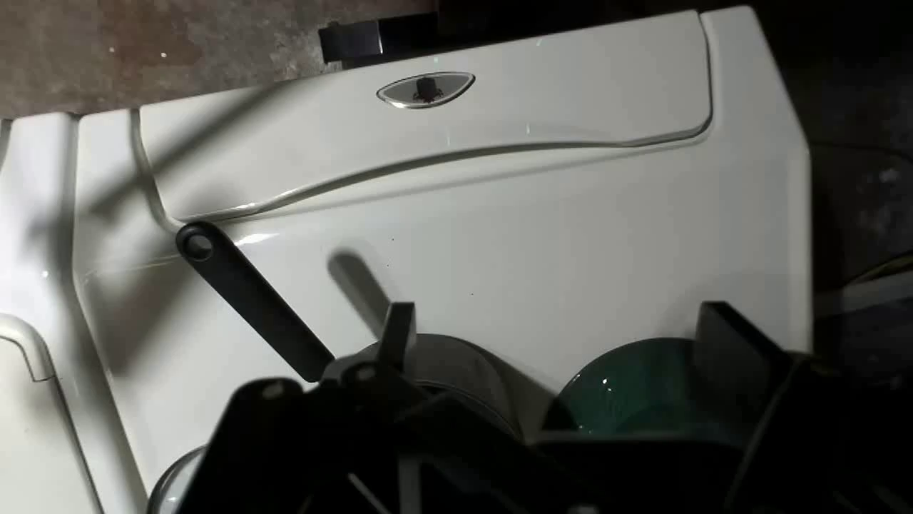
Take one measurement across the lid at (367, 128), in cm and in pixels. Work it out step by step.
True span: about 50.0 cm
Endpoints: (153, 165), (708, 70)
Apparent span = sqrt((708 - 153)^2 + (165 - 70)^2) = 563 px
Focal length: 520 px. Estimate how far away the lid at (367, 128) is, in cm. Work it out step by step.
Distance = focal length * true span / apparent span = 520 * 50.0 / 563 = 46.2 cm
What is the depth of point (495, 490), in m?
0.076
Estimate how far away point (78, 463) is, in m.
0.499
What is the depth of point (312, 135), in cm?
46.4
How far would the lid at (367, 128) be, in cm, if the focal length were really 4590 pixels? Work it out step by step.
Distance = focal length * true span / apparent span = 4590 * 50.0 / 563 = 407.6 cm
